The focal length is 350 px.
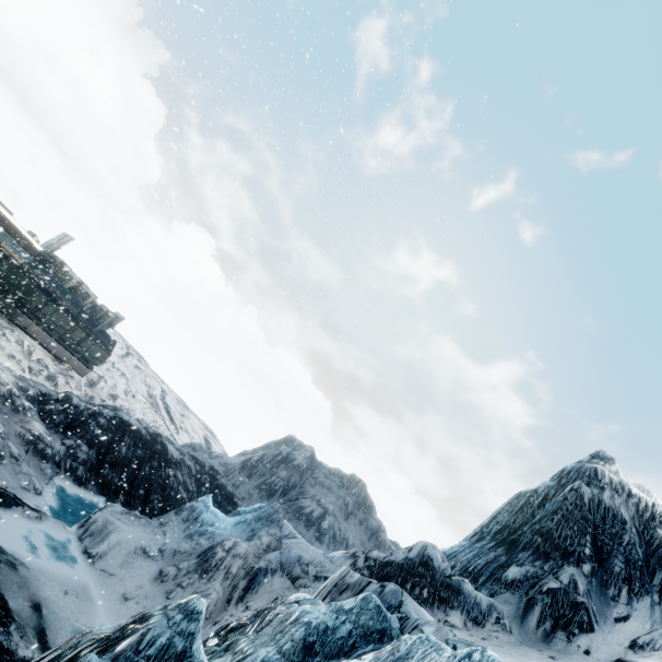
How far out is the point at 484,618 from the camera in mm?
13338

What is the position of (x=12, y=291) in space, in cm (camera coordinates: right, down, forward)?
(-2049, -253, 2225)

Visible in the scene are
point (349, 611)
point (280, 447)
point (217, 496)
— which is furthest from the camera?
point (280, 447)

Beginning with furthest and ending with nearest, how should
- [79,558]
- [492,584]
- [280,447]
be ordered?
[280,447] → [492,584] → [79,558]

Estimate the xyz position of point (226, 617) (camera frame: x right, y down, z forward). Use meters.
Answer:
(-3.07, 8.43, 10.24)

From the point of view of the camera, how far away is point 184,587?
1074cm

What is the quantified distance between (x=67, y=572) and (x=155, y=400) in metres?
40.3

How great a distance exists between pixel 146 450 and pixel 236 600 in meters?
11.2

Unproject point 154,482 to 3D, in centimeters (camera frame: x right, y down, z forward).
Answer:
(-957, 822, 1886)

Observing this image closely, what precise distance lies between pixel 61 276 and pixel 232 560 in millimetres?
24504

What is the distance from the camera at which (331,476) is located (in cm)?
3769

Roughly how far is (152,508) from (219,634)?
43.7ft

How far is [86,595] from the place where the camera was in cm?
902

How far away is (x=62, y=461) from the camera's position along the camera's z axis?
13.9 meters

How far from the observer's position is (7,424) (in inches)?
459

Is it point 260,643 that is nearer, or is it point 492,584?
point 260,643

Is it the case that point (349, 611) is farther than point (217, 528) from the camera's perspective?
No

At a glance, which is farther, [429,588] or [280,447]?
[280,447]

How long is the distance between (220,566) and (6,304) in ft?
73.6

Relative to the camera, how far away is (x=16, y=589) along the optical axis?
693 centimetres

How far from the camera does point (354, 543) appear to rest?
33.2 meters

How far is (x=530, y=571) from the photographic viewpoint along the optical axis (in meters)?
15.7

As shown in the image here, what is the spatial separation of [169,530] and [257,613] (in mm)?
8469
